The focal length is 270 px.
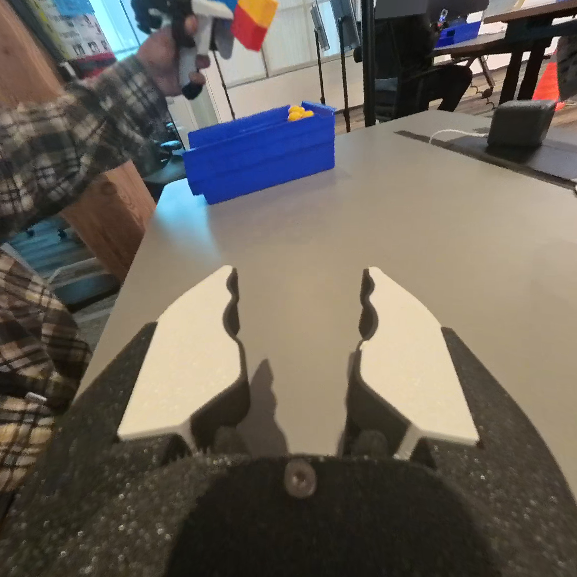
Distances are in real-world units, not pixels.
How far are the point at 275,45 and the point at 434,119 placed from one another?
186.77 inches

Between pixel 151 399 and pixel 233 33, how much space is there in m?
0.52

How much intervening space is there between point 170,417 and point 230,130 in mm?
711

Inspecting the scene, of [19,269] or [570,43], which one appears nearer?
[19,269]

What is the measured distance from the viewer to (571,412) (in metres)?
0.15

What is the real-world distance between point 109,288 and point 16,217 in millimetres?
157

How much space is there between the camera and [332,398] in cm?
19.6

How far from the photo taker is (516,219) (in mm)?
300

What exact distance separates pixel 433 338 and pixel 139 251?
1.555 ft

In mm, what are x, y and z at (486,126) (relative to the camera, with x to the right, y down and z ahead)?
(414, -337, 552)

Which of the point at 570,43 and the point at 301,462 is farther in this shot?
the point at 570,43

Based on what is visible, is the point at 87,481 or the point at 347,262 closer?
the point at 87,481

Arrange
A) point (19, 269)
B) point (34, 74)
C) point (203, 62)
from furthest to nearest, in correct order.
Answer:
1. point (34, 74)
2. point (203, 62)
3. point (19, 269)

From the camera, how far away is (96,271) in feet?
7.04

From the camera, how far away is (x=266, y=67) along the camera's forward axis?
4239mm

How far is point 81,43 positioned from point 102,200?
1.054 feet

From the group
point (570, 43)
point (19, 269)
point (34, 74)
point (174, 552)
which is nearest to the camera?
point (174, 552)

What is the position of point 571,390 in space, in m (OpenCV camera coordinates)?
(0.176, 0.064, 0.162)

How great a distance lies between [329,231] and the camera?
37.3cm

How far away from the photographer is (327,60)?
14.094ft

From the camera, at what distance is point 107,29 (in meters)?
3.56

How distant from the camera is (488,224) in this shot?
30.6 cm

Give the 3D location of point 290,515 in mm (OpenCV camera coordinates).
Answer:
(0, 37, 45)
